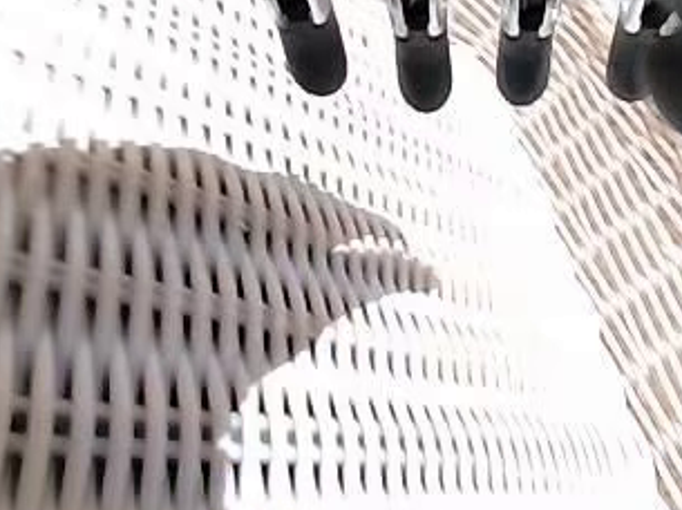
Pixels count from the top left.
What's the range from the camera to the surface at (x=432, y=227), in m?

0.211

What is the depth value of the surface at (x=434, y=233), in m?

0.209

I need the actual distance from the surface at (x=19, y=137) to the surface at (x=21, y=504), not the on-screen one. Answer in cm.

6.8

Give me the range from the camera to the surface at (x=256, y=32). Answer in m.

0.212

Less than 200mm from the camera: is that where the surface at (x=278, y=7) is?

yes

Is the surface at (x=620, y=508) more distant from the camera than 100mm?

yes

